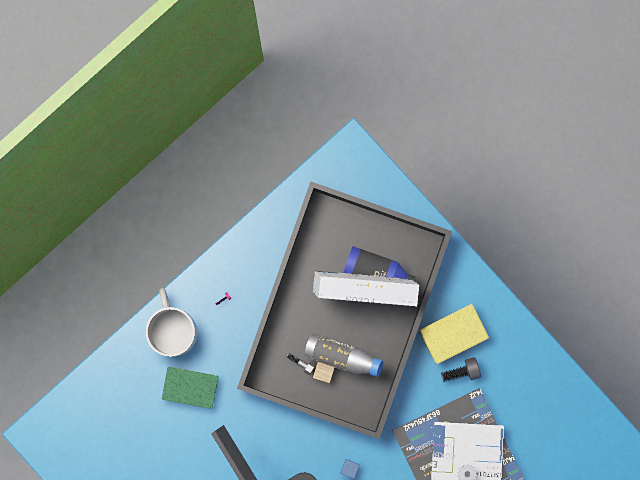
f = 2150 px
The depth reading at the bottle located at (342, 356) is 3.71 m.
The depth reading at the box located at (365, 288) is 3.63 m.
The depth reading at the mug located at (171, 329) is 3.78 m.
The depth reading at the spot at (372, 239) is 3.79 m.
